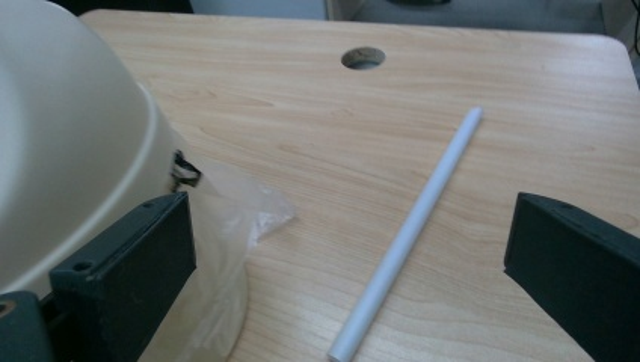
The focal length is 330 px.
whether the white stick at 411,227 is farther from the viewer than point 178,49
no
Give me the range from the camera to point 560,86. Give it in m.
0.291
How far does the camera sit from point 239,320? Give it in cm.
18.9
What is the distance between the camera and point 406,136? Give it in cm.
27.7
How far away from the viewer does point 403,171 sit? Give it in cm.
25.3
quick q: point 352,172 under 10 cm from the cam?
no
